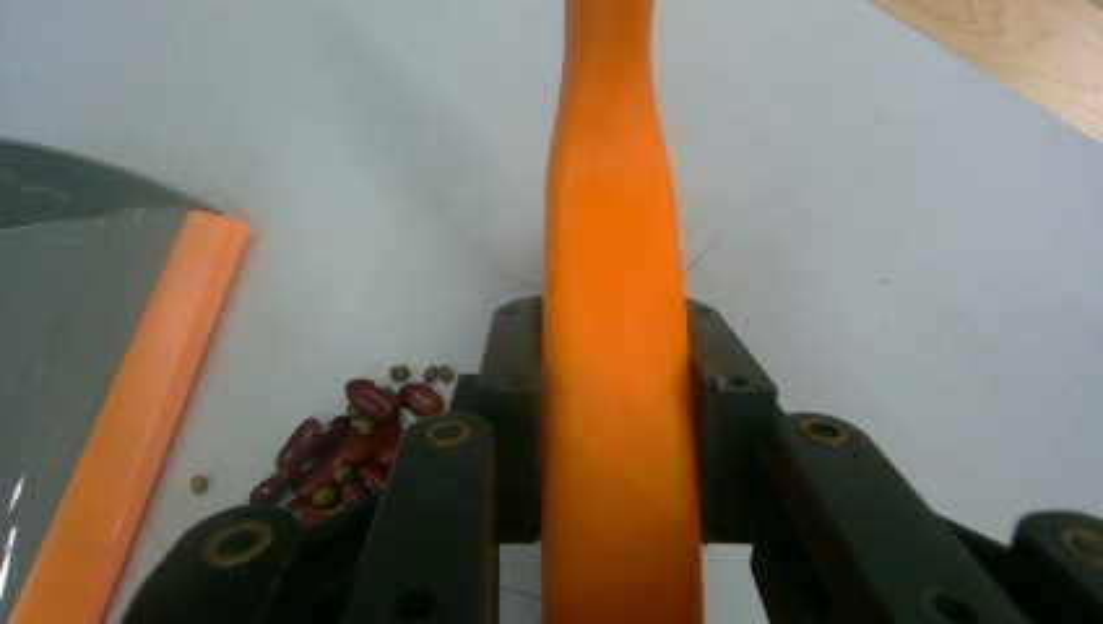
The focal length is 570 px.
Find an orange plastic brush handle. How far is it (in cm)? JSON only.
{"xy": [623, 529], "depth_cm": 7.6}
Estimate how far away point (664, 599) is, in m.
0.073
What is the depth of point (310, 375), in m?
0.161
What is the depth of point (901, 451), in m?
0.154
